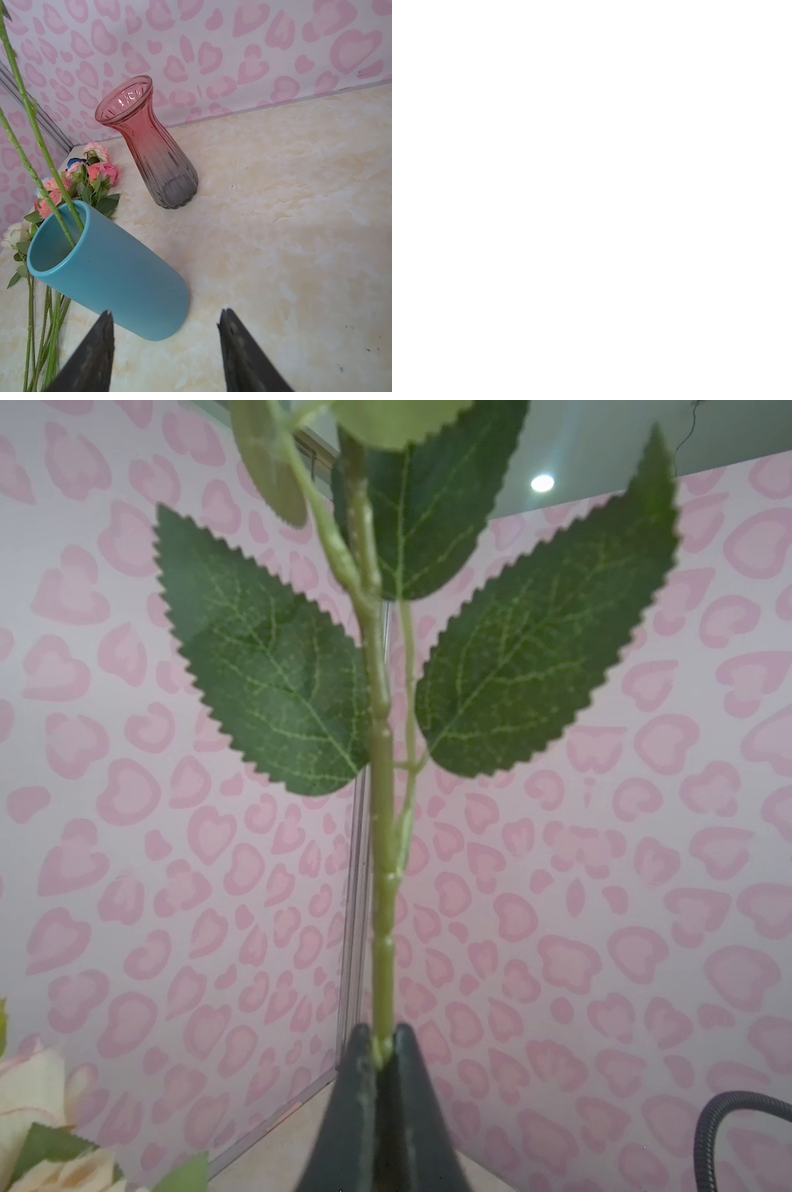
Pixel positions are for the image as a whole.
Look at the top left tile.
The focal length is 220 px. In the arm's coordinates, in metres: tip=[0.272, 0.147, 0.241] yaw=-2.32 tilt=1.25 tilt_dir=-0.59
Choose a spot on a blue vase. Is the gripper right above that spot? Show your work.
Blue vase: pixel (104, 271)
Going straight down, the gripper lands at: (252, 375)
Error right in the picture ≈ -0.084 m
Error up in the picture ≈ 0.061 m
Picture right, in the arm's axes = (cos(yaw), sin(yaw)) = (cos(-2.32), sin(-2.32)) = (-0.681, -0.732)
Picture up, in the arm's axes = (-sin(yaw), cos(yaw)) = (0.732, -0.681)
Move = error right × picture right + error up × picture up = -0.084 × (-0.681, -0.732) + 0.061 × (0.732, -0.681) = (0.102, 0.020) m
New position = tip + move = (0.272, 0.147) + (0.102, 0.020) = (0.374, 0.167) m
Length of the move = √(0.102² + 0.020²) = 0.104 m
Lined up (within 0.02 m)? 0.104 ≥ 0.02, so no
